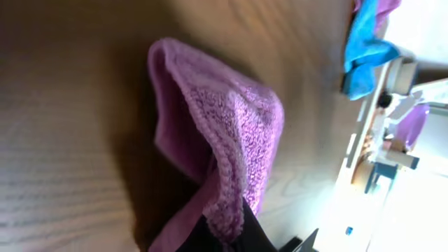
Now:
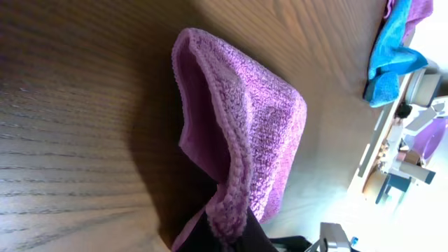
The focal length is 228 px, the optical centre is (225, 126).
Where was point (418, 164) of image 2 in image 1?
[404, 151]
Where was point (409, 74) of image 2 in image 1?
[387, 64]
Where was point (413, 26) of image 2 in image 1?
[384, 18]
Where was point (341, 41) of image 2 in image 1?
[311, 37]
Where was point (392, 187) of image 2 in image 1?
[380, 176]
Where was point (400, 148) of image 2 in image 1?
[385, 137]
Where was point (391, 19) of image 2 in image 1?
[361, 12]
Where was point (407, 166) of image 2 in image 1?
[392, 154]
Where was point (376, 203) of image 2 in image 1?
[366, 193]
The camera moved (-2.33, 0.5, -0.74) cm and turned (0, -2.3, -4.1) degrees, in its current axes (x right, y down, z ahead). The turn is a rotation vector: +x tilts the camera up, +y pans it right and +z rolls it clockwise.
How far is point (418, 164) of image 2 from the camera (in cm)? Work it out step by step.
Same point in image 1: (404, 151)
Lens distortion: small
Without the rotation = (404, 151) rotated by (0, 2.3, 4.1) degrees = (417, 165)
Parallax in x = 417 − 418 = -1 px, too small to triangulate
Depth by eye ≈ 159.4 cm
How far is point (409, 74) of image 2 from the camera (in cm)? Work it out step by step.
Same point in image 1: (387, 64)
Lens distortion: small
Without the rotation = (387, 64) rotated by (0, 2.3, 4.1) degrees = (405, 75)
Parallax in x = 405 − 409 = -4 px, too small to triangulate
Depth by eye ≈ 106.6 cm
